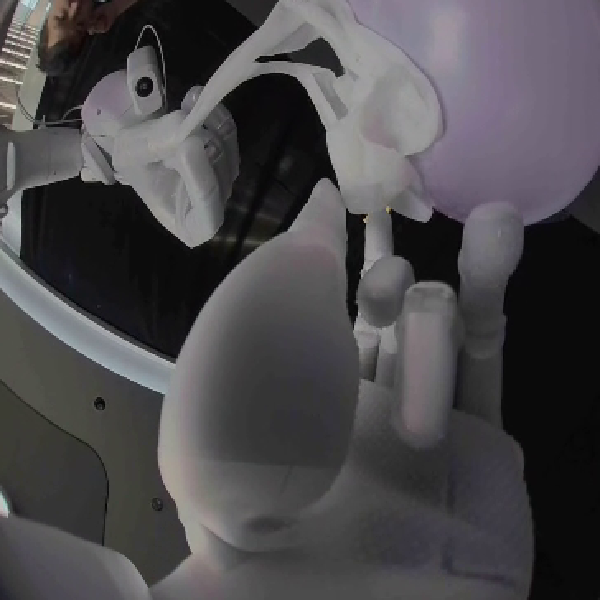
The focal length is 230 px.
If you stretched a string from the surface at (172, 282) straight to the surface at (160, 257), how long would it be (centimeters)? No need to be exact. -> 14
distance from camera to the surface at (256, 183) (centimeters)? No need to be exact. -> 112
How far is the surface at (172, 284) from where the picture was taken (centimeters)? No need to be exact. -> 122
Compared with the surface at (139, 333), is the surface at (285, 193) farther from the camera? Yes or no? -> No.
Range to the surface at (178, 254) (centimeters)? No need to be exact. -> 114
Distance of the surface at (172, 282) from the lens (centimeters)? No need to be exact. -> 122
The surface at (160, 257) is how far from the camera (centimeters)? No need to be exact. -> 112
